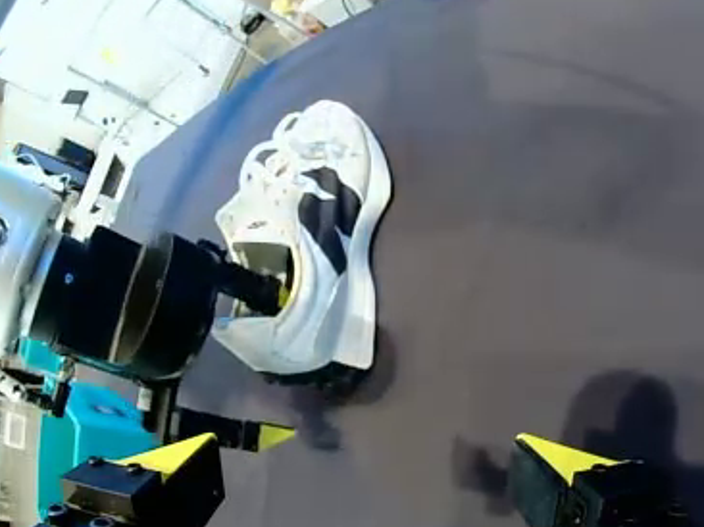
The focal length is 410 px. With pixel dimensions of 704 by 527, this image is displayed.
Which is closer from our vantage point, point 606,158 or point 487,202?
point 606,158

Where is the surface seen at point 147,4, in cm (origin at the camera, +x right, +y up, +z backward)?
(-173.4, 220.0, -259.7)

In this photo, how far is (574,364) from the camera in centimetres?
22.4

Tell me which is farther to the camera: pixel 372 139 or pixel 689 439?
pixel 372 139

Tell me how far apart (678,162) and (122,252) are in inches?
14.13

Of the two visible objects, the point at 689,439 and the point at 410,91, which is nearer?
the point at 689,439

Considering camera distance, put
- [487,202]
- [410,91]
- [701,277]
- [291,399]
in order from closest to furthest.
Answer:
[701,277]
[487,202]
[291,399]
[410,91]

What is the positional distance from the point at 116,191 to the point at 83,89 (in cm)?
128.8

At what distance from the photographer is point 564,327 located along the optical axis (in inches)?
9.31

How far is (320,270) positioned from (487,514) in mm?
212

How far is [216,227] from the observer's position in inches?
22.57

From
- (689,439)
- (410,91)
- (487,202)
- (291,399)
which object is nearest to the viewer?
(689,439)

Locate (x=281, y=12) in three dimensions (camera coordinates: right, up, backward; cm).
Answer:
(-46.3, 162.3, -224.1)

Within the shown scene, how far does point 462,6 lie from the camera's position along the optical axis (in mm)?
409

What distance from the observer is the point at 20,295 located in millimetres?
145

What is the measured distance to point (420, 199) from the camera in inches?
13.80

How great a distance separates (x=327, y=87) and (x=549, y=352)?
1.439 ft

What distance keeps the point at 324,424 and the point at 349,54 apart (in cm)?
46.9

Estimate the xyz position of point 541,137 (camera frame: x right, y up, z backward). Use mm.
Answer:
(151, 104, -292)

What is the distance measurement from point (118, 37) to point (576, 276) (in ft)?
13.156

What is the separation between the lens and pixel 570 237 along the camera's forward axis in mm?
254

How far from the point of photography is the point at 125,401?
1.992ft

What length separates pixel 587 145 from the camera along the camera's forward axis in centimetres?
26.4
